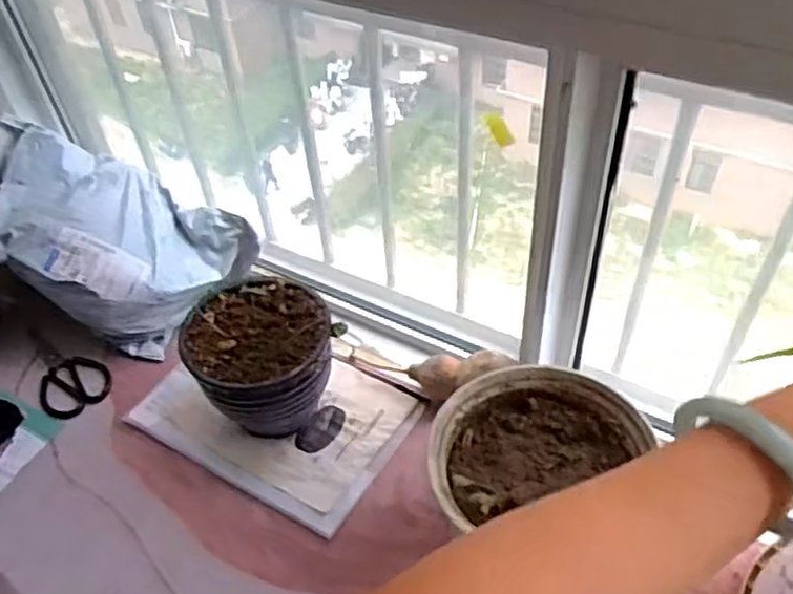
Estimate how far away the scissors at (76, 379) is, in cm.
108.7
